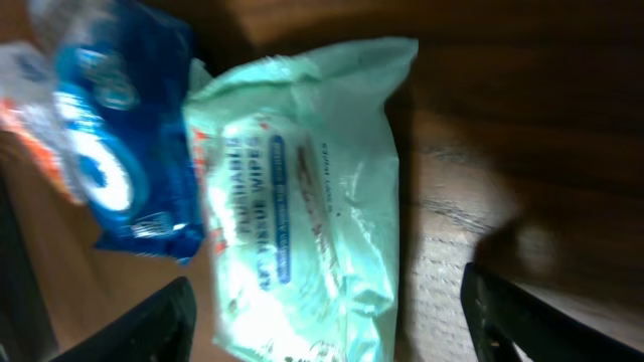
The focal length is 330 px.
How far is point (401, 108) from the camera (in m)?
0.098
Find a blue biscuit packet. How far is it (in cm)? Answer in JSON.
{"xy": [124, 55], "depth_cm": 10.0}
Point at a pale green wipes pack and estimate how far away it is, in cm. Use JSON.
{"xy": [296, 157], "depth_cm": 9.1}
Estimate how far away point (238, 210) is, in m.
0.097
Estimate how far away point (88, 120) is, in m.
0.095
